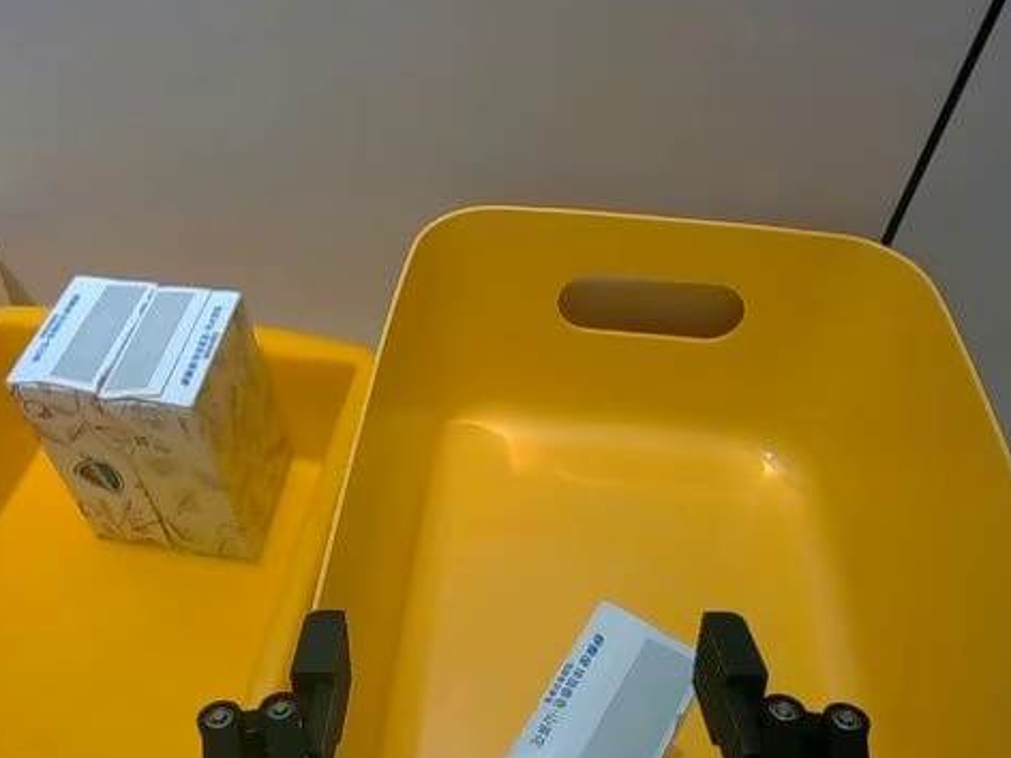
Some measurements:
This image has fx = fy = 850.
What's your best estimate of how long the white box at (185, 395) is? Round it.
approx. 11 centimetres
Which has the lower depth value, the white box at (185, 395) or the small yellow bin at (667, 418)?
the white box
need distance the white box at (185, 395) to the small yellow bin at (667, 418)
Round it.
approx. 23 centimetres
